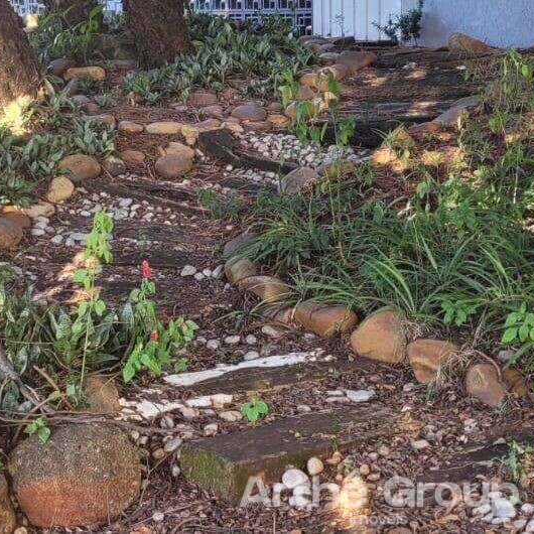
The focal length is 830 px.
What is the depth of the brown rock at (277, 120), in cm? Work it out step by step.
Endpoints: (266, 118), (289, 122)
True span ~ 16.8 cm
Span in the image = sqrt((289 - 266)**2 + (122 - 118)**2) = 23 px
Distance = focal length * true span / span in the image = 830 * 16.8 / 23 = 606.3 cm
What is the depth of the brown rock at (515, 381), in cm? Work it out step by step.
Endpoints: (508, 368), (522, 397)
True span ~ 11.4 cm
Span in the image = sqrt((522 - 508)**2 + (397 - 368)**2) = 32 px
Distance = focal length * true span / span in the image = 830 * 11.4 / 32 = 295.7 cm
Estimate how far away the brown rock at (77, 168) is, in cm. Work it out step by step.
Endpoints: (59, 168), (101, 168)
True span ~ 26.5 cm
Span in the image = 101 - 59 = 42 px
Distance = focal length * true span / span in the image = 830 * 26.5 / 42 = 523.7 cm
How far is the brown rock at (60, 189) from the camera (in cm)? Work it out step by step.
Endpoints: (47, 190), (75, 190)
True span ~ 16.6 cm
Span in the image = 75 - 47 = 28 px
Distance = focal length * true span / span in the image = 830 * 16.6 / 28 = 492.1 cm
